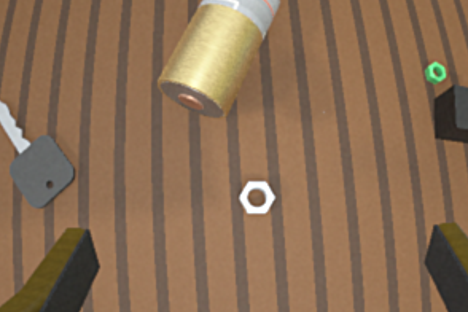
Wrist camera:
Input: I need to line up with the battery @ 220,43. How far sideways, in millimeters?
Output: Roughly 16 millimeters to the left.
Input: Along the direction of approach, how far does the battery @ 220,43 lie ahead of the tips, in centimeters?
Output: Looks like 8.4 centimeters.
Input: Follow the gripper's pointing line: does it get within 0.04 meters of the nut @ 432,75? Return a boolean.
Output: False
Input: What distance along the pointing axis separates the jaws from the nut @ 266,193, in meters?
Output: About 0.073 meters.
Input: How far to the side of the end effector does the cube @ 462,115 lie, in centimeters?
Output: Probably 9.5 centimeters to the right.
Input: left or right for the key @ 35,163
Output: The answer is left.
